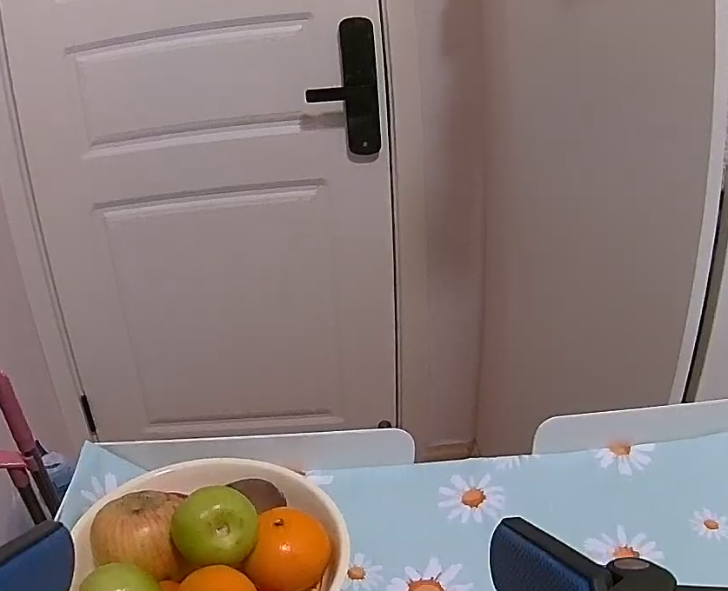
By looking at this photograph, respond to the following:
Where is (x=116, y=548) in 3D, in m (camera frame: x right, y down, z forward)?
(-0.155, 0.159, 0.367)

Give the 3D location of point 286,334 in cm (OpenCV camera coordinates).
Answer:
(-17.5, 8.7, 146.0)

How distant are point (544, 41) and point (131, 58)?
789 millimetres

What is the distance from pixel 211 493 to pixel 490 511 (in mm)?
223

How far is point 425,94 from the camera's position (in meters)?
1.269

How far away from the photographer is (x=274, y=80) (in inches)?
48.72

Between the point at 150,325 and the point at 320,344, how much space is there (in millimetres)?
393

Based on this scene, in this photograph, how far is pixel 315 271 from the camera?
1.404 m

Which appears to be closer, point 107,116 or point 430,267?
point 107,116

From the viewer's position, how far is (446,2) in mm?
1196

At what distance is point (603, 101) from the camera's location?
0.732 m

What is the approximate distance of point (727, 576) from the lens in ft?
1.304

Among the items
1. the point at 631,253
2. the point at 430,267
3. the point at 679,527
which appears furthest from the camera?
the point at 430,267

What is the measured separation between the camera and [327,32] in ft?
3.960

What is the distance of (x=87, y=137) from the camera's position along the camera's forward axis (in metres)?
1.243

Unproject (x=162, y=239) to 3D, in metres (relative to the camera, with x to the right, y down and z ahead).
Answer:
(-0.429, -0.126, 1.348)

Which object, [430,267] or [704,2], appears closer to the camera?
[704,2]

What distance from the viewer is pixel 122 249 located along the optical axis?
134.6cm

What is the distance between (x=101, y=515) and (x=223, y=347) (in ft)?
3.560

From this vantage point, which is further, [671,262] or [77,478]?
[671,262]

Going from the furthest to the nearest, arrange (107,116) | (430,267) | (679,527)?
(430,267), (107,116), (679,527)

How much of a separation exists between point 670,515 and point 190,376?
1.220 m

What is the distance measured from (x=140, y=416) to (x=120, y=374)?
12.8cm
